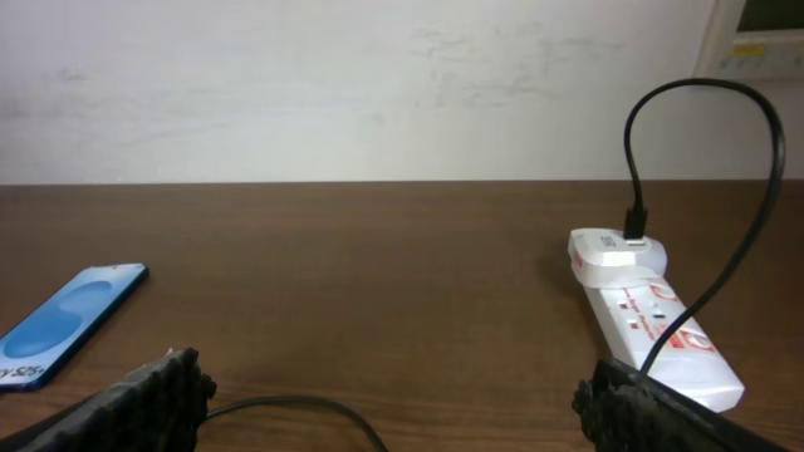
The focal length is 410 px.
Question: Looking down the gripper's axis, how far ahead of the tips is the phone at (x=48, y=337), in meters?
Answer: 0.203 meters

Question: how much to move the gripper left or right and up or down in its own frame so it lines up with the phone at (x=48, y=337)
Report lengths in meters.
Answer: 0.304 meters to the left, then 0.162 meters down

